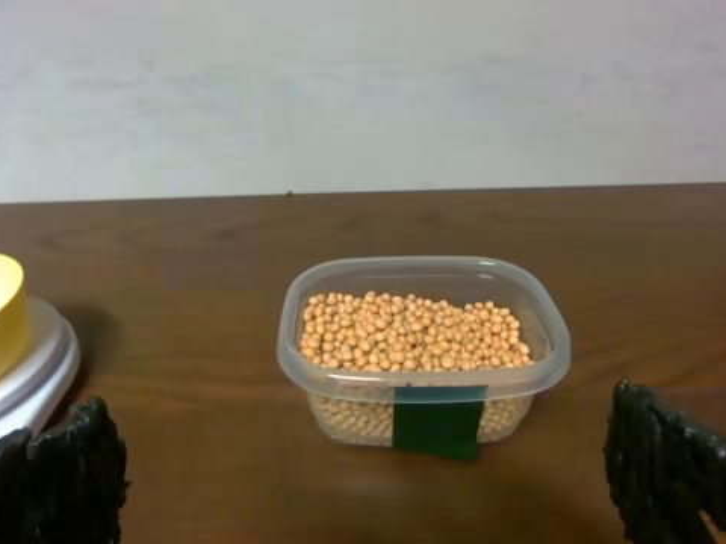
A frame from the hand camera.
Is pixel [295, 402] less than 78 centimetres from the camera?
Yep
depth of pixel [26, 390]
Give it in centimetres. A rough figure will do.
That's 29 centimetres.
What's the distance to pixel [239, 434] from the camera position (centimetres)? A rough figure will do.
Its depth is about 30 centimetres.
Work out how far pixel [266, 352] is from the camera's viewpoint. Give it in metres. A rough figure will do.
0.37 metres from the camera.
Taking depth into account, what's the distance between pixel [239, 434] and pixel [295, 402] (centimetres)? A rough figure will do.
Estimated: 4 centimetres.
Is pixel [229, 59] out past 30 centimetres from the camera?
Yep
